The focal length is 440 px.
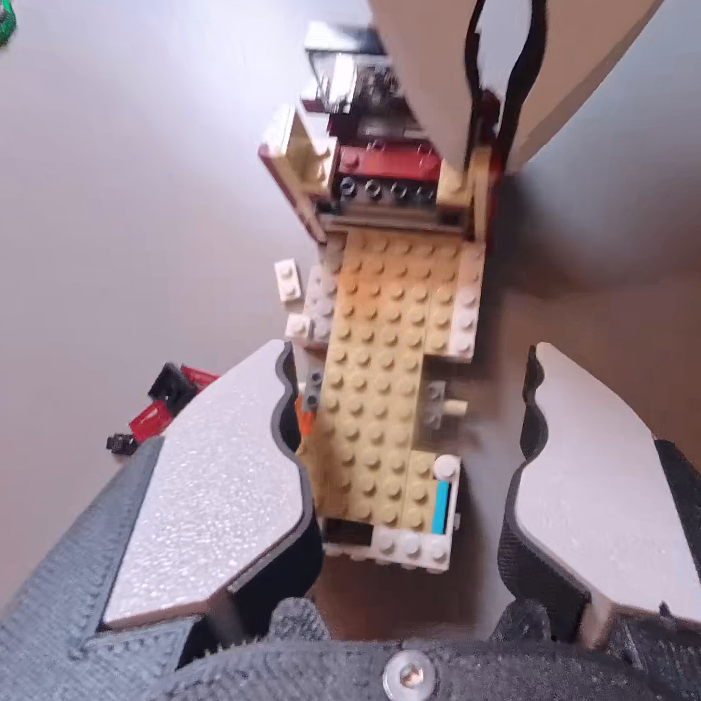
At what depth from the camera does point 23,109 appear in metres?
0.24

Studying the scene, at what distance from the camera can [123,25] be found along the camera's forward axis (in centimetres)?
23.5

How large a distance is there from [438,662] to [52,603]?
53mm

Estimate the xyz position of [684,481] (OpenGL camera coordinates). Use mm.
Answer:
(61, -24, -70)

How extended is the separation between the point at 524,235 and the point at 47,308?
196 millimetres

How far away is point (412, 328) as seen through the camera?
0.482 feet

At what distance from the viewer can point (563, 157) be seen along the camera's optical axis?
0.17m

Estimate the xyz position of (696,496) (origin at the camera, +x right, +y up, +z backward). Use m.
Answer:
(0.061, -0.026, -0.067)

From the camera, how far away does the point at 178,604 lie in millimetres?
63

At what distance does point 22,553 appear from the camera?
0.18 metres

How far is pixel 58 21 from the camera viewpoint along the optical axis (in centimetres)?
24.5

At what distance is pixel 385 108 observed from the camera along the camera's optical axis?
137 mm

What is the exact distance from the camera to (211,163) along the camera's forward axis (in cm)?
20.6

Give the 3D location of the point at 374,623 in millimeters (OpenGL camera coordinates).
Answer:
(11, -94, -146)
